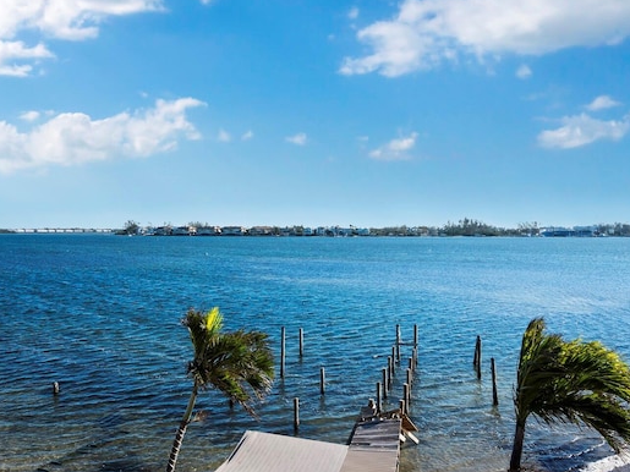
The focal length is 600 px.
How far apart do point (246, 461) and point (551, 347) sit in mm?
9620

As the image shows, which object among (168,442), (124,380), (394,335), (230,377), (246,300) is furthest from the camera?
(246,300)

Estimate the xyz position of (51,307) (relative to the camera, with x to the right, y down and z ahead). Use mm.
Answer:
(-25241, 6897, 56415)

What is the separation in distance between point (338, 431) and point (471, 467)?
5.45 metres

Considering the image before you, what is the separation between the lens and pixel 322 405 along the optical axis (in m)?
27.1

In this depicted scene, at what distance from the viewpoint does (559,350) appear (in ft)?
33.9

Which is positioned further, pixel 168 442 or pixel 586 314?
pixel 586 314

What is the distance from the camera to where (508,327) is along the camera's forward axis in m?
50.5

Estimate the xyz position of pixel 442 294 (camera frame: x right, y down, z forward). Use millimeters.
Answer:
(15586, 7154, 74235)

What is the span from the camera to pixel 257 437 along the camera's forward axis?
18.0 meters

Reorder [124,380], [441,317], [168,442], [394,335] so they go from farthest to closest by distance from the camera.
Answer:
1. [441,317]
2. [394,335]
3. [124,380]
4. [168,442]

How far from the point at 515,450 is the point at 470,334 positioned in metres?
37.1

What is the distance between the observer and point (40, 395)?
27531 millimetres

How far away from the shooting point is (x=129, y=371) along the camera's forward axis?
106 ft

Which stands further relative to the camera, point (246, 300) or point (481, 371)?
point (246, 300)

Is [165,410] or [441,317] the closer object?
[165,410]

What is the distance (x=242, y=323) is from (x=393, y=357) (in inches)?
780

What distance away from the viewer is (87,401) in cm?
2667

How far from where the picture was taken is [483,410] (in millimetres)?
27356

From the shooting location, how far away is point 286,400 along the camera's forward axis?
2777 cm

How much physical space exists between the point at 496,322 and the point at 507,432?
29517 millimetres

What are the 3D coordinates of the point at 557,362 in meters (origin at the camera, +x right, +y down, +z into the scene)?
(4.03, 2.11, 10.19)

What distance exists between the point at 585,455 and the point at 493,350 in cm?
1908
